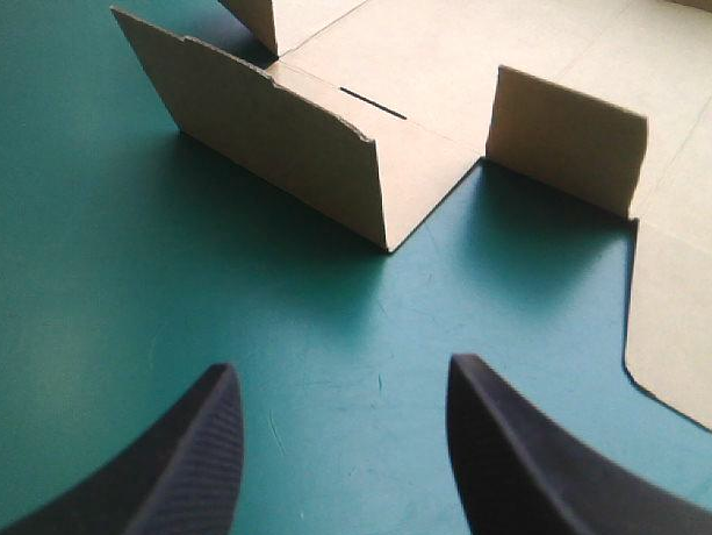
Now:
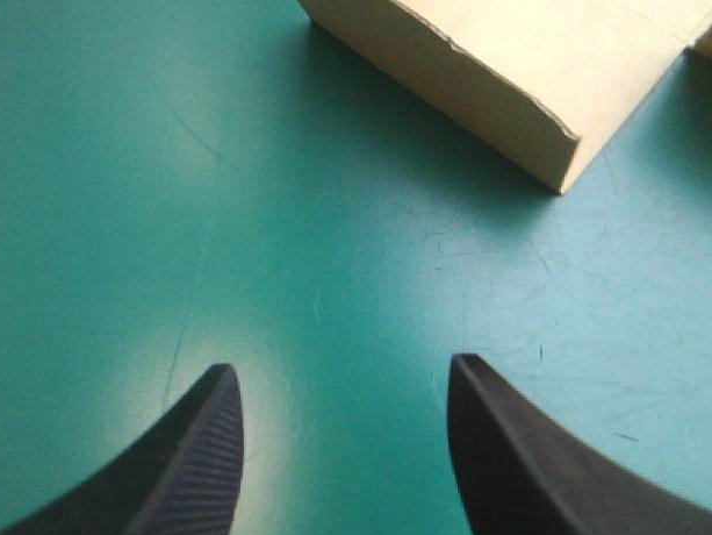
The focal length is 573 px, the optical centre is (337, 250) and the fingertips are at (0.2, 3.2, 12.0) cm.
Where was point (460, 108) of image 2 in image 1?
[299, 176]
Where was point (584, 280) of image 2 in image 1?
[416, 318]
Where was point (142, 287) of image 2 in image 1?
out of view
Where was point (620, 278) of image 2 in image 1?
[447, 315]
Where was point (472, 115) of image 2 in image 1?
[307, 178]
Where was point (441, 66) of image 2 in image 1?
[274, 120]
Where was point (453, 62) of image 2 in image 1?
[279, 105]
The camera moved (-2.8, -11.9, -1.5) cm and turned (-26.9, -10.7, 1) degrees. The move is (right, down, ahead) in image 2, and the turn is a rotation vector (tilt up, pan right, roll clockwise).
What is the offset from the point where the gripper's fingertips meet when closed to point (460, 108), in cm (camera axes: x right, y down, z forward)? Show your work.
Match in image 1: (299, 176)
Lens distortion: small
Without the rotation = (299, 176) rotated by (26.9, 10.7, -1) degrees = (407, -143)
Disparity in y = -143 - 108 = -251 px
Pixels from centre = -143 - 250 = -393 px
Depth = (focal length * move down - pixels from centre * move ahead) / disparity = (573 * (-11.9) - (-393) * (-1.5)) / (-251) = (-6818.7 - 589.5) / (-251) = -7408.2 / (-251) = 29.5 cm
Right of the camera = (x - centre x) * depth / focal length = (460 - 337) * 29.5 / 573 = 6.3 cm
Down from the camera = (y - centre y) * depth / focal length = (108 - 250) * 29.5 / 573 = -7.3 cm
From the fingertips = (right, down, depth) - fingertips = (6.3, -7.3, 29.5) - (0.2, 3.2, 12.0) = (6.1, -10.5, 17.5) cm
Is that point where the fingertips would close? no
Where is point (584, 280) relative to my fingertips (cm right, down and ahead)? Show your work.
Match in image 1: (416, 318)
Lens distortion: small
Without the rotation = (416, 318) rotated by (26.9, 10.7, -1) degrees = (538, 33)
Disparity in y = 33 - 280 = -247 px
Pixels from centre = 33 - 250 = -217 px
Depth = (focal length * move down - pixels from centre * move ahead) / disparity = (573 * (-11.9) - (-217) * (-1.5)) / (-247) = (-6818.7 - 325.5) / (-247) = -7144.2 / (-247) = 28.9 cm
Right of the camera = (x - centre x) * depth / focal length = (584 - 337) * 28.9 / 573 = 12.5 cm
Down from the camera = (y - centre y) * depth / focal length = (280 - 250) * 28.9 / 573 = 1.5 cm
From the fingertips = (right, down, depth) - fingertips = (12.5, 1.5, 28.9) - (0.2, 3.2, 12.0) = (12.3, -1.7, 16.9) cm
Is that point where the fingertips would close? no
